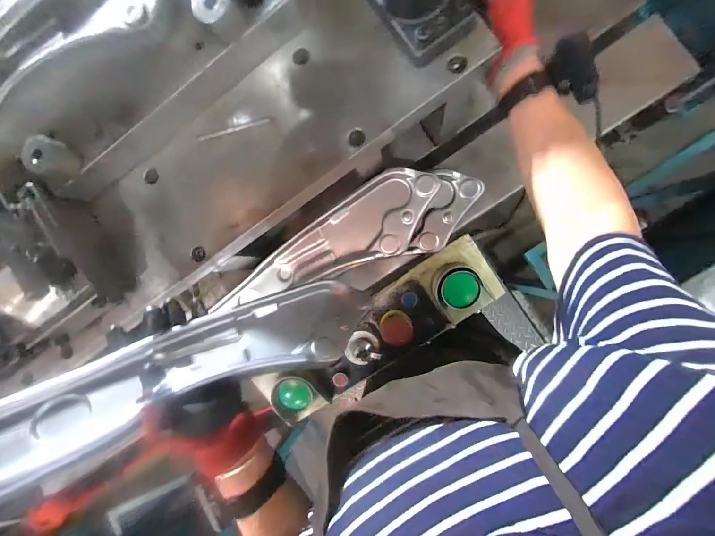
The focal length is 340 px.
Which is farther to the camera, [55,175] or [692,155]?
[692,155]

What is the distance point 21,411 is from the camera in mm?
296

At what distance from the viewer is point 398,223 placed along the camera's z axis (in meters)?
0.502

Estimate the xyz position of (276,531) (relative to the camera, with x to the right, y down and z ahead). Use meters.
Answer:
(-0.090, 0.294, 0.376)

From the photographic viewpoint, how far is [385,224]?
51.0cm

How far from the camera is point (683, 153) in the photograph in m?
1.087

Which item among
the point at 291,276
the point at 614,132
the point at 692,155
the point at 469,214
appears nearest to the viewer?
the point at 291,276

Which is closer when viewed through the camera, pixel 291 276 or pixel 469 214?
pixel 291 276

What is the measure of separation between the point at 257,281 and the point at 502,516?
439 millimetres

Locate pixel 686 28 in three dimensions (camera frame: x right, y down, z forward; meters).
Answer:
(1.166, -0.850, 1.193)

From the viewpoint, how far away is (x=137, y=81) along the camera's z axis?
383mm

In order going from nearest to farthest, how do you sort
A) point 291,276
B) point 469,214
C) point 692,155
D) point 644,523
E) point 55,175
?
point 644,523
point 55,175
point 291,276
point 469,214
point 692,155

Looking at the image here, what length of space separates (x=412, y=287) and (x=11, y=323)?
21.86 inches

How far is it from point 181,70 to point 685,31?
5.598ft

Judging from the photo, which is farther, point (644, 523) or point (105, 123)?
point (105, 123)

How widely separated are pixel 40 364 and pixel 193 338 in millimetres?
283

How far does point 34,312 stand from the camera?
0.389m

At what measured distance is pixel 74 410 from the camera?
31.8cm

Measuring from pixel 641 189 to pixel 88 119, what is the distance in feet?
5.338

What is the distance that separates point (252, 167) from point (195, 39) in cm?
14.6

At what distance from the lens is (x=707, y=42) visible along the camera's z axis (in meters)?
1.135

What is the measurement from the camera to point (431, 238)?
531mm

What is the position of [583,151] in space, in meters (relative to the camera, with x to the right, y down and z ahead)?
(0.234, -0.121, 0.350)
